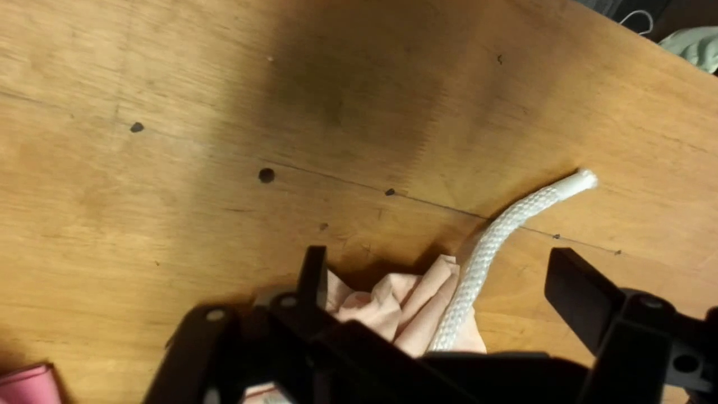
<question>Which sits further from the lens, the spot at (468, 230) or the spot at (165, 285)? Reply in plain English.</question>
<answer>Of the spot at (165, 285) and the spot at (468, 230), the one farther from the camera is the spot at (468, 230).</answer>
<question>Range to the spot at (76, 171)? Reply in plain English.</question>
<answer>Relative to the camera, the spot at (76, 171) sits at a depth of 8.4 inches.</answer>
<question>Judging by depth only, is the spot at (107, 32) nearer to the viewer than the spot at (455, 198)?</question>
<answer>yep</answer>
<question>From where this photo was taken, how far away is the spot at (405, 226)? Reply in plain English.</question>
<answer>Measured from the camera, the spot at (405, 226) is 11.0 inches away.</answer>
